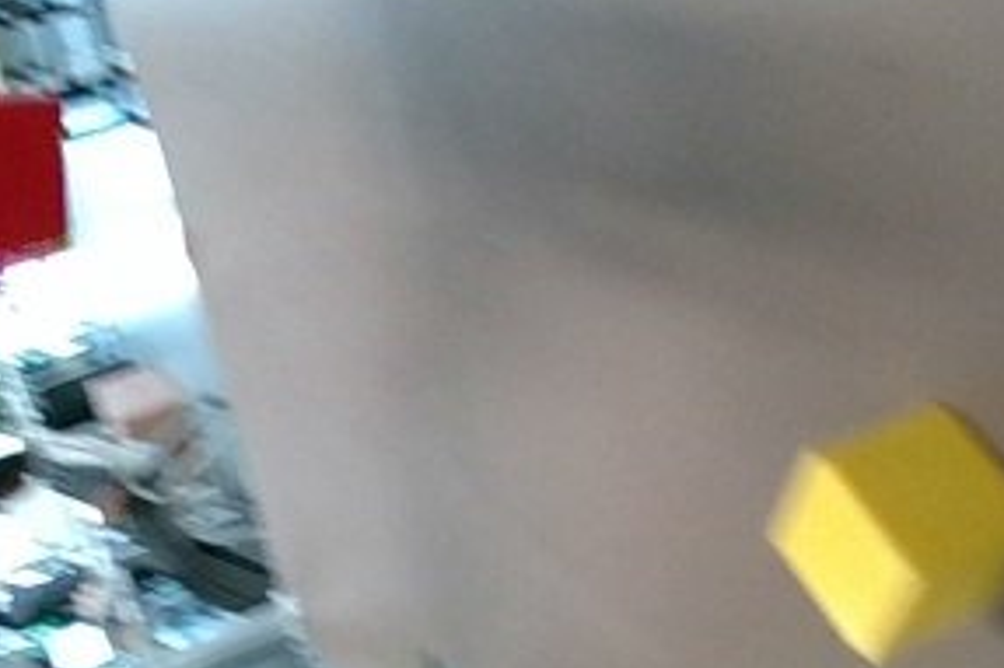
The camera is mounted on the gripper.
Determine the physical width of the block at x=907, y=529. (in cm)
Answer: Around 6.5 centimetres, I'd say.
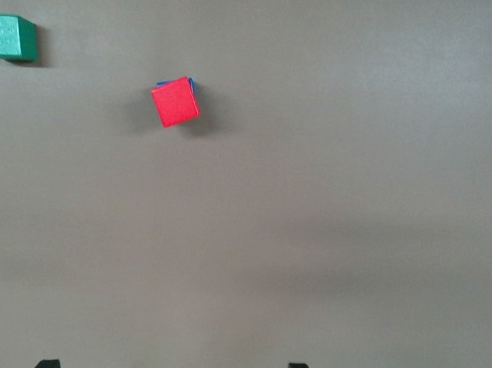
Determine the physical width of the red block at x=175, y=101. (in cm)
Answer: Around 4.9 centimetres, I'd say.
